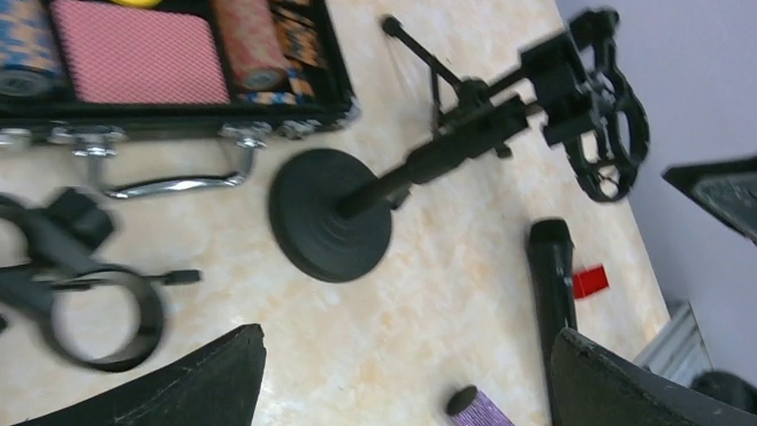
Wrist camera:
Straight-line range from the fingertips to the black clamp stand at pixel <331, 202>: 26 centimeters.
